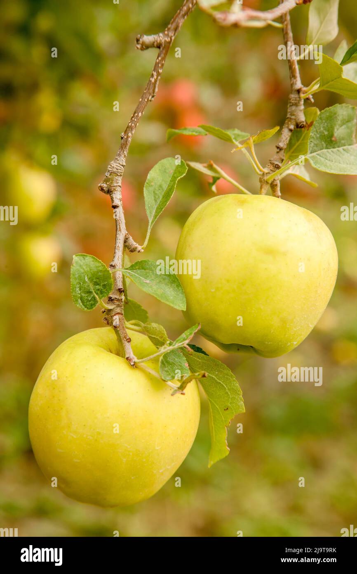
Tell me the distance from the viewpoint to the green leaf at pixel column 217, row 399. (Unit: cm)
33.9cm

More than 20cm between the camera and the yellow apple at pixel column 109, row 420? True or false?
true

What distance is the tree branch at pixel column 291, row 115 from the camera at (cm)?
37.5cm

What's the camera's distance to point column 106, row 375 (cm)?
32.6cm

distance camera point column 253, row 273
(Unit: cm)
33.6cm

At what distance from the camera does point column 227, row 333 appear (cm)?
35.1cm

